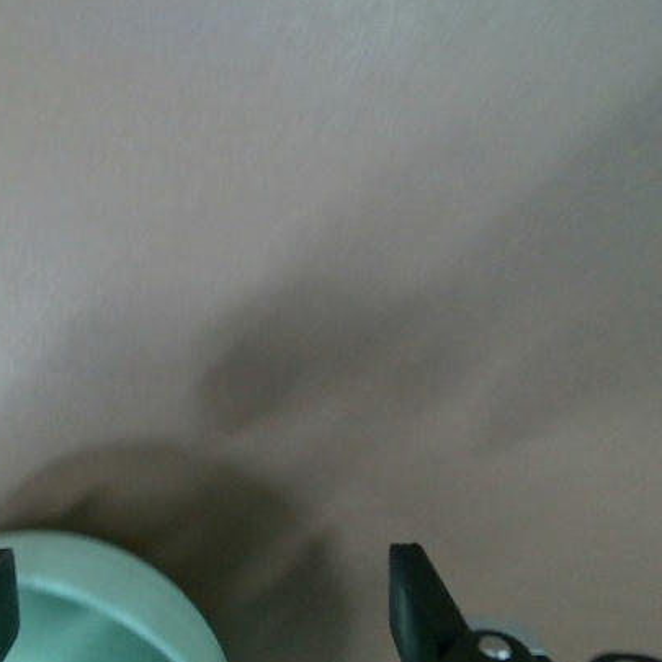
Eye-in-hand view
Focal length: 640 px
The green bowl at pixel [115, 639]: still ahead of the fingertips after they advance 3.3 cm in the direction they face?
yep
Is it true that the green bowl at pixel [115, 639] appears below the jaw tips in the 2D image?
yep
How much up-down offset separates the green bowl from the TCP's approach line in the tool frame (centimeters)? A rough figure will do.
down by 5
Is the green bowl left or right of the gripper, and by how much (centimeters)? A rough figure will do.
left by 3
